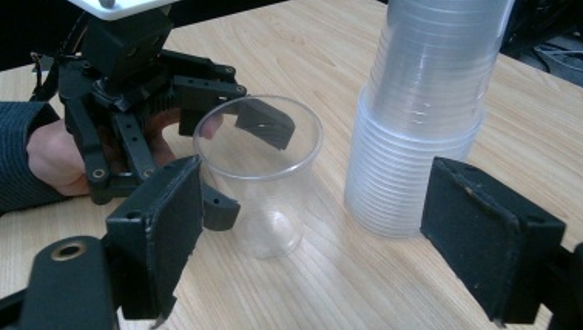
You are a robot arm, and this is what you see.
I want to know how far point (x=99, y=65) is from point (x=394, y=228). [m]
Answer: 0.205 m
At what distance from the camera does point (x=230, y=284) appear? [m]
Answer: 0.216 m
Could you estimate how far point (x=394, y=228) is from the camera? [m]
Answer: 0.228 m
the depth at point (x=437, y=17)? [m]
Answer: 0.144 m
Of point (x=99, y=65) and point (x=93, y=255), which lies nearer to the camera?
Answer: Point (x=93, y=255)
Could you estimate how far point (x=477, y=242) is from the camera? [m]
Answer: 0.078 m
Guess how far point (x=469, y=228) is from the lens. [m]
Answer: 0.081 m
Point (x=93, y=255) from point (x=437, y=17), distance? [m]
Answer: 0.152 m
